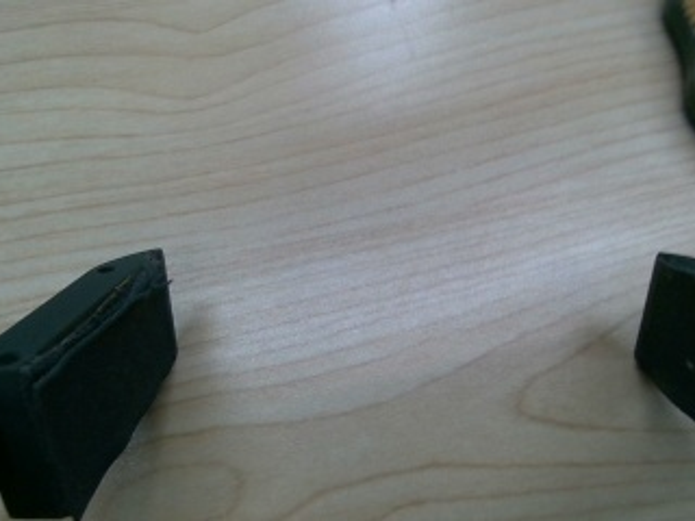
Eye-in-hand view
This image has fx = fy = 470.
viewer distance to the surface at <544, 296> - 0.10 meters
camera depth of the surface at <435, 220> - 0.11 meters
the surface at <652, 231> range from camera - 0.11 meters
the surface at <263, 385> z distance from camera - 0.09 meters
farther one between the surface at <535, 144> and the surface at <237, 478> - the surface at <535, 144>
